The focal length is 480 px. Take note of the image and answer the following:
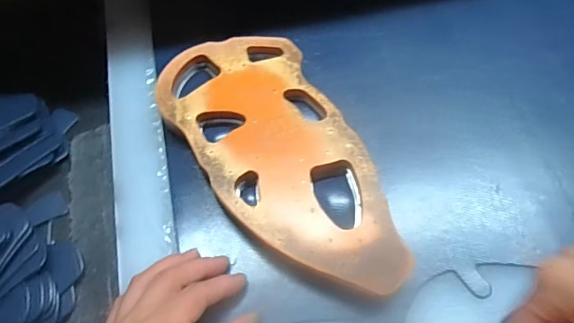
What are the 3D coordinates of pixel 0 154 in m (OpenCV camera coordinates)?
(-0.232, -0.006, 0.387)

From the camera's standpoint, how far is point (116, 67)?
41.2 centimetres

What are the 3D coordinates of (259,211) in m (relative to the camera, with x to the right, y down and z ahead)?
(-0.018, 0.033, 0.319)

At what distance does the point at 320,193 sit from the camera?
1.140 ft

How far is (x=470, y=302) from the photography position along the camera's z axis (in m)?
0.312

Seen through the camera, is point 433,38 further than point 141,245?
Yes

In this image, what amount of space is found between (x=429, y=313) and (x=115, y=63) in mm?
320

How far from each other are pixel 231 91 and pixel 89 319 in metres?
0.198

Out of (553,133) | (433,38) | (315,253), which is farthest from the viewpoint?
(433,38)

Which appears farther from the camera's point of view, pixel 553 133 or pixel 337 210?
pixel 553 133

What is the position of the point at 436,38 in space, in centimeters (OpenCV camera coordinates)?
(13.3, -10.9, 42.4)

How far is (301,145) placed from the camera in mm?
344

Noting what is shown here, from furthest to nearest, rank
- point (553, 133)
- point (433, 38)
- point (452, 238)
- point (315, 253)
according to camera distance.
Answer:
point (433, 38), point (553, 133), point (452, 238), point (315, 253)

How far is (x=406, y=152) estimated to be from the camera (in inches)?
14.47

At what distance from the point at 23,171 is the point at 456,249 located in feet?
1.112

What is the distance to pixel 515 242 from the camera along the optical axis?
13.14 inches

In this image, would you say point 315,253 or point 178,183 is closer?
point 315,253

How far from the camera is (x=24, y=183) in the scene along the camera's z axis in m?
0.384

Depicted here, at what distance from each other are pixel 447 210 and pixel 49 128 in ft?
1.095

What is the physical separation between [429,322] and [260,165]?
152 millimetres

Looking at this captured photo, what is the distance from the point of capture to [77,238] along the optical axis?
37.9 cm

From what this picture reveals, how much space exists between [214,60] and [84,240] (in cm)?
17.5

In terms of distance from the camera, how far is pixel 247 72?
0.375 meters
